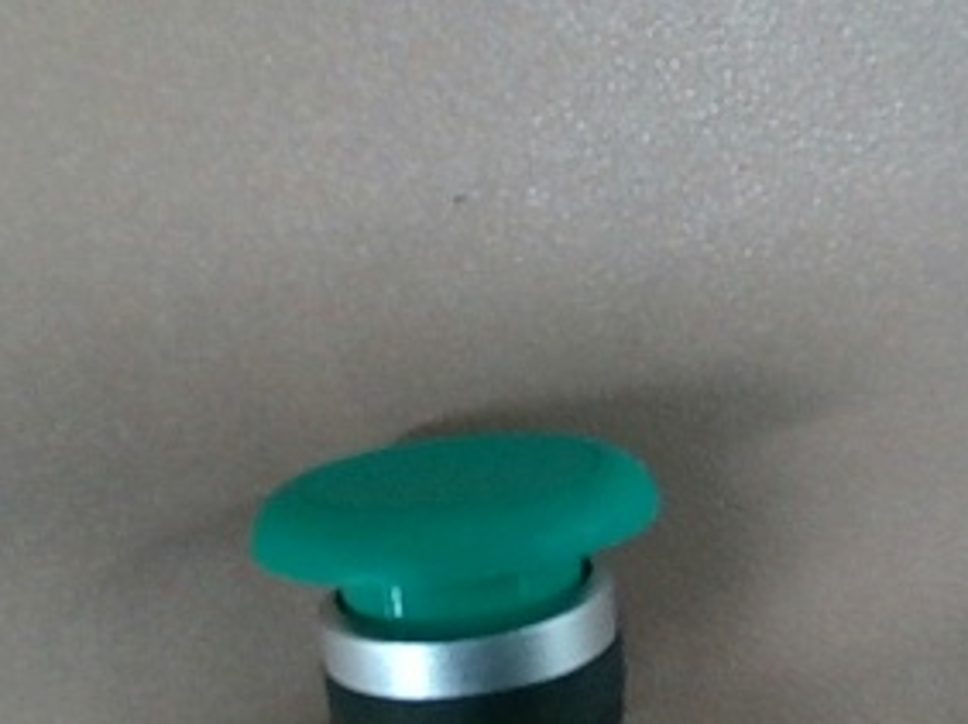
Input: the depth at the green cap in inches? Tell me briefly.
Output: That's 5.2 inches.
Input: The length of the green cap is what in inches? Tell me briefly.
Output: 1.6 inches.
